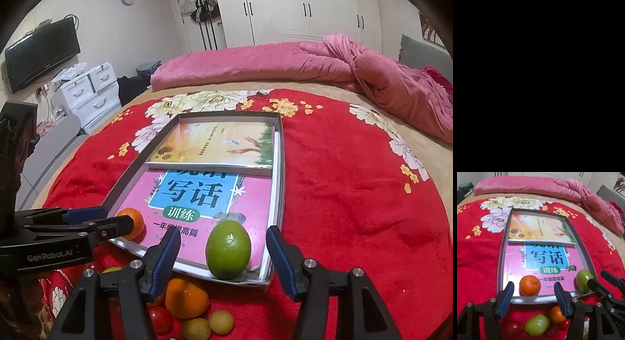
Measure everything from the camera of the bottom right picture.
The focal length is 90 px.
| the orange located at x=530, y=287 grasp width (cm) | 3.8 |
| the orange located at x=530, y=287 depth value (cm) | 13.6 |
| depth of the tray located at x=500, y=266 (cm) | 15.6 |
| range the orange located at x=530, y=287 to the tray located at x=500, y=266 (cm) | 7.0 |
